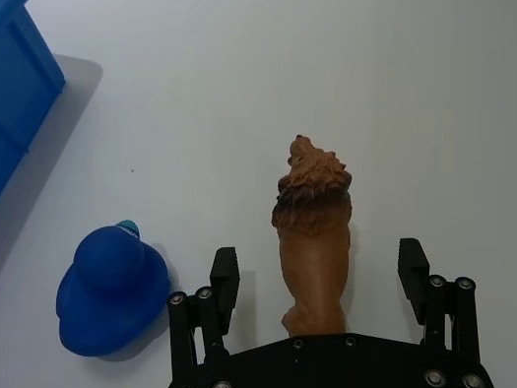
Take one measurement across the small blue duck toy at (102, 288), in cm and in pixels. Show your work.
Physical size ~ 4.3 cm
Edge pixels: (75, 255), (140, 334)
Size in pixels = sqrt((140 - 75)**2 + (334 - 255)**2) = 102 px
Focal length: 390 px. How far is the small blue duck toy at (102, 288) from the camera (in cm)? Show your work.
Depth = focal length * physical size / size in pixels = 390 * 4.3 / 102 = 16.4 cm
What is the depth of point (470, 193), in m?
0.232
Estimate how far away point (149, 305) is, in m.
0.165
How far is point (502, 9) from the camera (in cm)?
34.2
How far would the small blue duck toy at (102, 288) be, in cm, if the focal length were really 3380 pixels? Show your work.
Depth = focal length * physical size / size in pixels = 3380 * 4.3 / 102 = 142.5 cm
